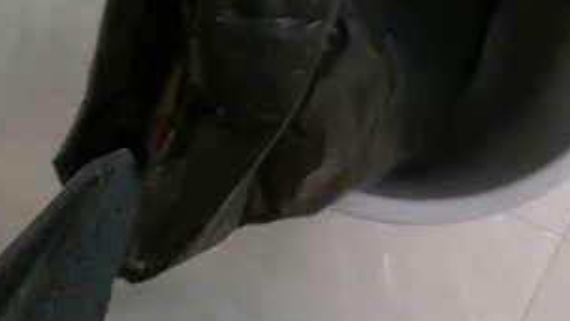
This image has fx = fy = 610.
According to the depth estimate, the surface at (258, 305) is 53.6 cm from the camera.
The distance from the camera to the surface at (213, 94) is 14.2 cm.
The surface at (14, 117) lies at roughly 49.1 cm from the camera.
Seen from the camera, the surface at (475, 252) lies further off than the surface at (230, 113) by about 39.3 cm.
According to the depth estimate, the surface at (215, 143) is 15.4 cm from the camera.
